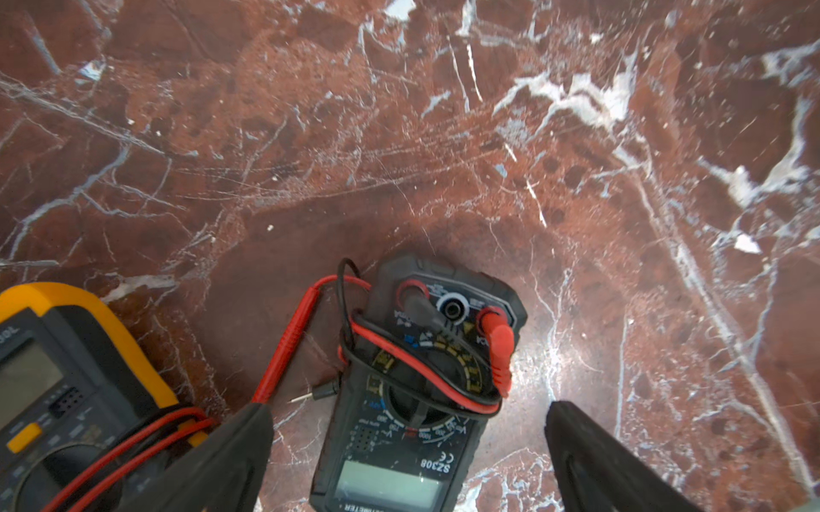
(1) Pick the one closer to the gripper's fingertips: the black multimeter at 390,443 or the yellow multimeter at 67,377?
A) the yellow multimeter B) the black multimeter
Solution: B
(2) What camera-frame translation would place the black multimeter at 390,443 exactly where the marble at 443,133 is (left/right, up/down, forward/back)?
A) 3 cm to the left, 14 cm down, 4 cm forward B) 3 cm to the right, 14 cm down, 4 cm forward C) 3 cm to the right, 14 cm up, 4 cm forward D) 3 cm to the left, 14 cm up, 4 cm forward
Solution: C
